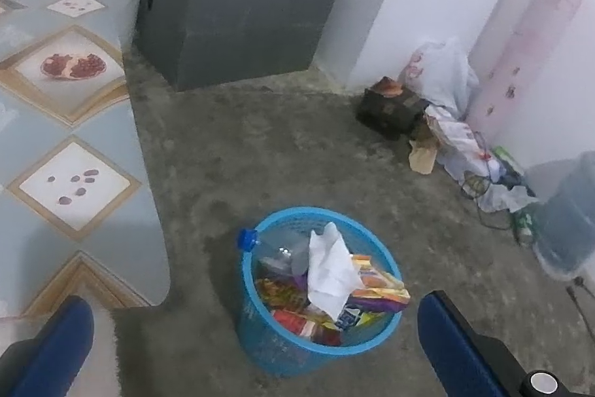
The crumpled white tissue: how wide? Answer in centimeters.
Approximately 6.7 centimeters.
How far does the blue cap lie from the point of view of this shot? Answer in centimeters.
The camera is 55.6 centimeters from the blue cap.
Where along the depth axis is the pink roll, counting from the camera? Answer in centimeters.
Maybe 108.4 centimeters.
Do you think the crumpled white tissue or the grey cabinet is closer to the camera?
Closer: the crumpled white tissue
